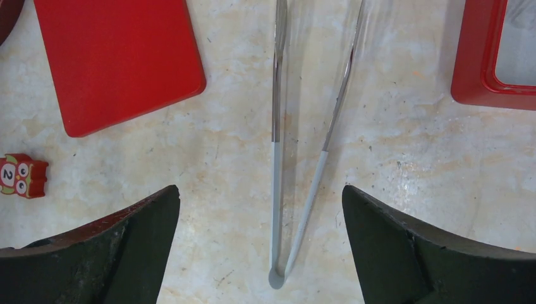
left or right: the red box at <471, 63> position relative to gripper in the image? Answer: right
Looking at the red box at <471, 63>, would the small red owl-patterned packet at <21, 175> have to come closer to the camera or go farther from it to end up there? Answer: closer
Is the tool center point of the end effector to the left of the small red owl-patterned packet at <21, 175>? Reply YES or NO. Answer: NO
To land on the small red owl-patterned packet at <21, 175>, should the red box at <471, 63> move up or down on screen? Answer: down
